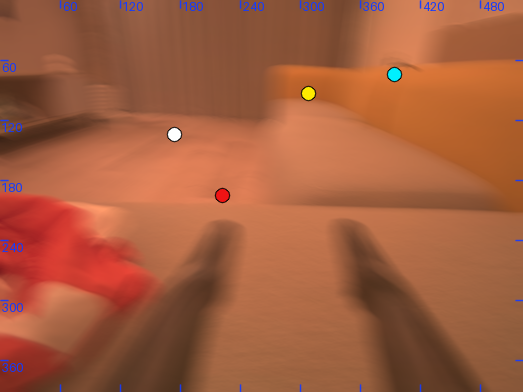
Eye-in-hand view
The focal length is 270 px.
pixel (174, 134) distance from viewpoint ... 8 feet
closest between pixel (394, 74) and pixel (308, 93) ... Pixel (394, 74)
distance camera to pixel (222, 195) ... 5 feet
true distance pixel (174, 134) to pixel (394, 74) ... 6 feet
